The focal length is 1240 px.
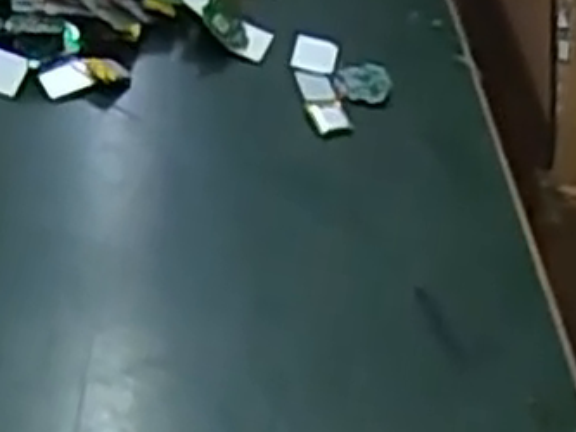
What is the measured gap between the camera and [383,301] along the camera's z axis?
0.452 m

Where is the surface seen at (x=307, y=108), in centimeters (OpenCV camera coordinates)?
(0.8, -4.6, 52.5)

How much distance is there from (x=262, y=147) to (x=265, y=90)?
0.124ft

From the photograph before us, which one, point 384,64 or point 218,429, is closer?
point 218,429

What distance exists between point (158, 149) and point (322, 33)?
0.110m

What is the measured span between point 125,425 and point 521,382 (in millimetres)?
135

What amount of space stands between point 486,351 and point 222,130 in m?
0.140

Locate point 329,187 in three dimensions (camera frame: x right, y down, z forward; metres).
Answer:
(0.016, -0.011, 0.496)

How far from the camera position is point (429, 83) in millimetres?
554

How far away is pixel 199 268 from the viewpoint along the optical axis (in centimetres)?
44.7

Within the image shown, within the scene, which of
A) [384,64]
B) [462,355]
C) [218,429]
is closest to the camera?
[218,429]

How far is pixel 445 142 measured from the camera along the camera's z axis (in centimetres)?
52.8

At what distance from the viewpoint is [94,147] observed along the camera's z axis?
48.9cm

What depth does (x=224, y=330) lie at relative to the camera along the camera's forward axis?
16.79 inches

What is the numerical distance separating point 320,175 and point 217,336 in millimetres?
103

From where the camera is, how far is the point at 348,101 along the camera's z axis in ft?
1.743

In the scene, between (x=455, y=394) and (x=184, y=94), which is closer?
(x=455, y=394)

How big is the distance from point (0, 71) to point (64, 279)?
118 mm

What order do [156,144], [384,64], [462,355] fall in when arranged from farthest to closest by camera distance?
[384,64] → [156,144] → [462,355]

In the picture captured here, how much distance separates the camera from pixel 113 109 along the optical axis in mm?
508

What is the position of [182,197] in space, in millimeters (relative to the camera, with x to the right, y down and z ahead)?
(-40, -7, 476)

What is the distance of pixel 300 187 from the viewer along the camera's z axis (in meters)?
0.493
